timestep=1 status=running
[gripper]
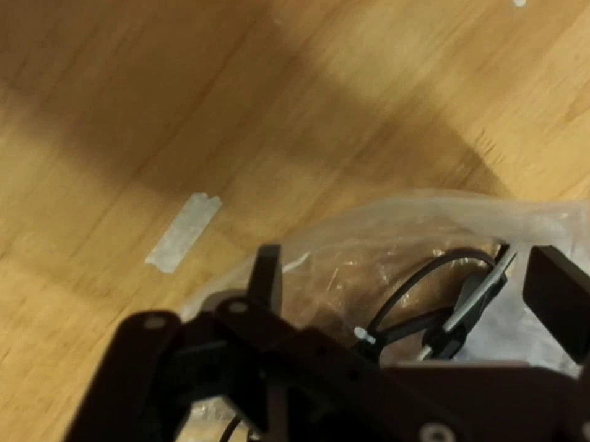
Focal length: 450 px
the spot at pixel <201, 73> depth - 181 millimeters
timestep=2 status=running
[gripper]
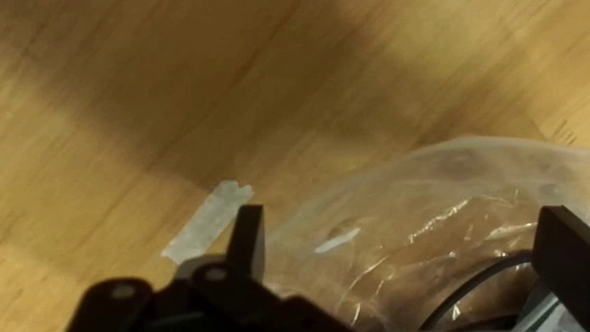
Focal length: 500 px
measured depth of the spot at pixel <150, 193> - 182 millimeters
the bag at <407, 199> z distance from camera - 205 millimeters
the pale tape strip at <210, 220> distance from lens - 191 millimeters
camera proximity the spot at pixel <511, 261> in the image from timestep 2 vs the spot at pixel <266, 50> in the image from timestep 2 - The spot at pixel <266, 50> in the image from timestep 2
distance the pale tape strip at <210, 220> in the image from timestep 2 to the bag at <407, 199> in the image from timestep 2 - 80 millimeters
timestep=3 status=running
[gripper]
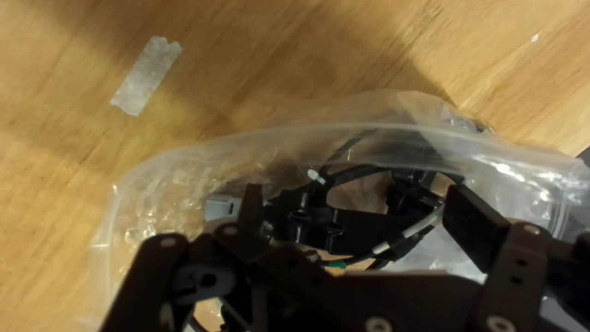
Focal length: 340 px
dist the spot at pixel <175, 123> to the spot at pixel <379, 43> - 117 millimeters
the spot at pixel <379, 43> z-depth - 184 millimeters
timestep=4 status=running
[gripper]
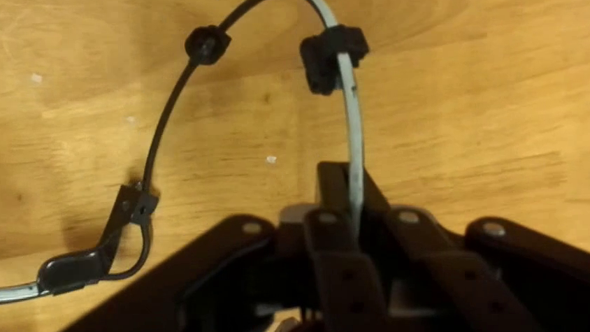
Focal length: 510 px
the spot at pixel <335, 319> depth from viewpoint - 86 millimeters
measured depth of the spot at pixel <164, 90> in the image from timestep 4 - 272 millimeters
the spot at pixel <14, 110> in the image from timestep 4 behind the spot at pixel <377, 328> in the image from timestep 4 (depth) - 172 millimeters
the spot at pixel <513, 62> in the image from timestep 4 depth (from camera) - 319 millimeters
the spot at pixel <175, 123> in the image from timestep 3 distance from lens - 176 millimeters
